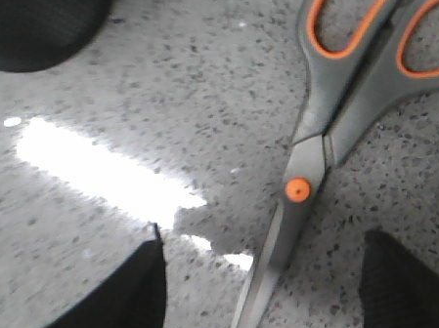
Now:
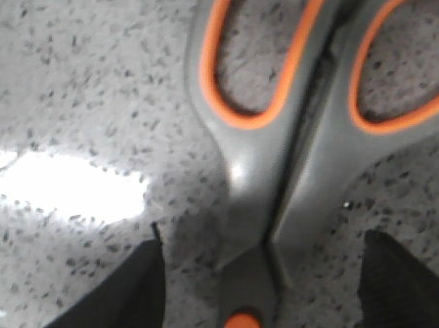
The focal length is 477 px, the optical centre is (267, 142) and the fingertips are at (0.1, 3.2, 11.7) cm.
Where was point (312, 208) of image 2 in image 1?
[360, 117]
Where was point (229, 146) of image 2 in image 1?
[315, 67]
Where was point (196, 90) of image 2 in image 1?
[301, 29]
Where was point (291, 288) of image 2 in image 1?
[334, 173]
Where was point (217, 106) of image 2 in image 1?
[313, 41]
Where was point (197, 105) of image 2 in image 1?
[299, 37]
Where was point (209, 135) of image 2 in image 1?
[303, 58]
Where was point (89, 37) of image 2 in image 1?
out of view
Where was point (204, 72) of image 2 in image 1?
[309, 20]
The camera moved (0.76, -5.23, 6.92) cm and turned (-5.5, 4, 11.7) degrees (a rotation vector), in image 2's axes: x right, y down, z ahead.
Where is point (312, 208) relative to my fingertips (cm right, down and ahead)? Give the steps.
In image 1: (360, 117)
Lens distortion: small
Corrected for the turn = (360, 117) rotated by (5.5, -4, -11.7) degrees = (315, 56)
Disparity in y = 56 - 208 = -152 px
Pixels from centre = 56 - 142 = -86 px
Depth = (focal length × move down - pixels from centre × move ahead) / disparity = (477 × (-5.23) - (-86) × 6.92) / (-152) = (-2494.71 - (-595.12)) / (-152) = -1899.59 / (-152) = 12.5 cm
Right of the camera = (x - centre x) × depth / focal length = (312 - 267) × 12.5 / 477 = 1.2 cm
Down from the camera = (y - centre y) × depth / focal length = (208 - 142) × 12.5 / 477 = 1.7 cm
From the fingertips = (right, down, depth) - fingertips = (1.2, 1.7, 12.5) - (0.1, 3.2, 11.7) = (1.1, -1.5, 0.8) cm
Between the fingers? maybe
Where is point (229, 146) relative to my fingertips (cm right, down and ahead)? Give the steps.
In image 1: (315, 67)
Lens distortion: small
Corrected for the turn = (315, 67) rotated by (5.5, -4, -11.7) degrees = (261, 15)
Disparity in y = 15 - 146 = -131 px
Pixels from centre = 15 - 142 = -127 px
Depth = (focal length × move down - pixels from centre × move ahead) / disparity = (477 × (-5.23) - (-127) × 6.92) / (-131) = (-2494.71 - (-878.84)) / (-131) = -1615.87 / (-131) = 12.3 cm
Right of the camera = (x - centre x) × depth / focal length = (229 - 267) × 12.3 / 477 = -1.0 cm
Down from the camera = (y - centre y) × depth / focal length = (146 - 142) × 12.3 / 477 = 0.1 cm
From the fingertips = (right, down, depth) - fingertips = (-1.0, 0.1, 12.3) - (0.1, 3.2, 11.7) = (-1.1, -3.1, 0.6) cm
Between the fingers? no
